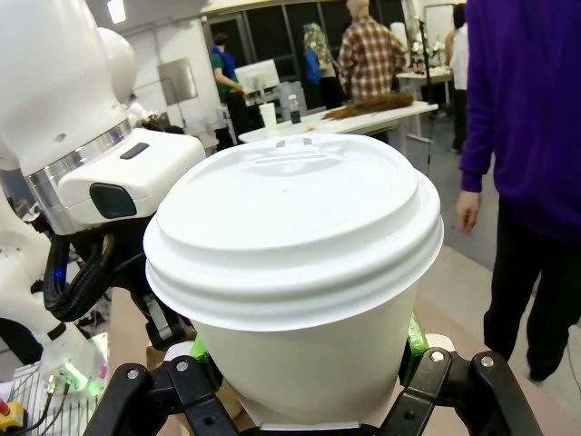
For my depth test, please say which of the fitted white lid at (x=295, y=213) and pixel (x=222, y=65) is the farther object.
Pixel (x=222, y=65) is farther.
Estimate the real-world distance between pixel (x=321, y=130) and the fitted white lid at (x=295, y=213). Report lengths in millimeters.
1734 mm
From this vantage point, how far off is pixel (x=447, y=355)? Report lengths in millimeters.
The camera is 92 mm from pixel (x=447, y=355).
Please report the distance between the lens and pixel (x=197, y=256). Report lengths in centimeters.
Its depth is about 7.0 cm.
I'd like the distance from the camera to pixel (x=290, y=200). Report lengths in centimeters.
Somewhere near 7.9 cm.
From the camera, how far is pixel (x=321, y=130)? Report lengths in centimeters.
172.3 cm from the camera.
